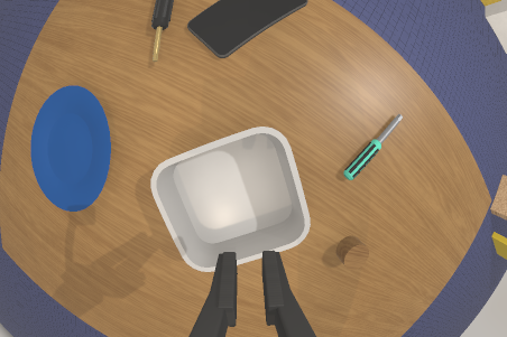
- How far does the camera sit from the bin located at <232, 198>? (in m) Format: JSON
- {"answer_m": 0.263}
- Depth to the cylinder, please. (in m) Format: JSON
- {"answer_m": 0.261}
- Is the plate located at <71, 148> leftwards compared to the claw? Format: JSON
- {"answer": true}
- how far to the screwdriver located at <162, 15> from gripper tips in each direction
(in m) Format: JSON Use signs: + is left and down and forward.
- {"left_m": 0.103, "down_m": -0.205, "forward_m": 0.172}
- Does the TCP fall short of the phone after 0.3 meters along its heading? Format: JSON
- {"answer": false}
